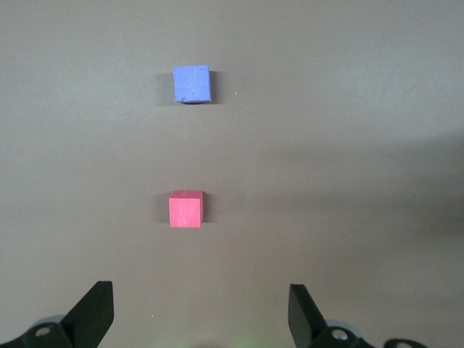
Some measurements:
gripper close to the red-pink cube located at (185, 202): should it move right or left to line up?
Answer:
Left
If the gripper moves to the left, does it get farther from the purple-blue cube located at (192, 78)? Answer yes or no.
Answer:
No
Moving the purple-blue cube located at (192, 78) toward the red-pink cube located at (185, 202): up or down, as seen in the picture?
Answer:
Down
